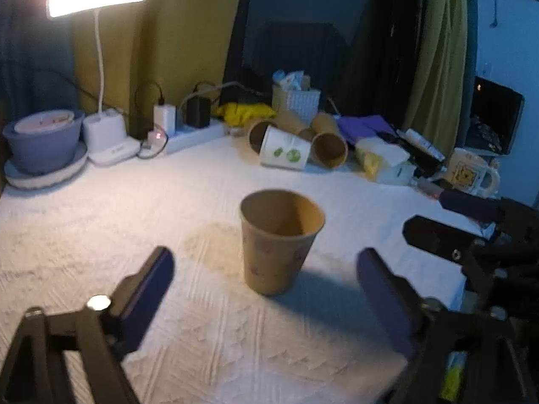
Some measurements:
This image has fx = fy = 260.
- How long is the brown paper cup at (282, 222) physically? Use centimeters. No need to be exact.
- 9 cm
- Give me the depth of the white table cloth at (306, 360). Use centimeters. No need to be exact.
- 17 cm
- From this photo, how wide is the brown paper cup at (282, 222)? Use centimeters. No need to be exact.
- 6 cm
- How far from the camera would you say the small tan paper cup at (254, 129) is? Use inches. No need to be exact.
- 20 in
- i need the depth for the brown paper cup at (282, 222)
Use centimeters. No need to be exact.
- 25 cm
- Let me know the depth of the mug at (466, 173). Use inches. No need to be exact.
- 17 in
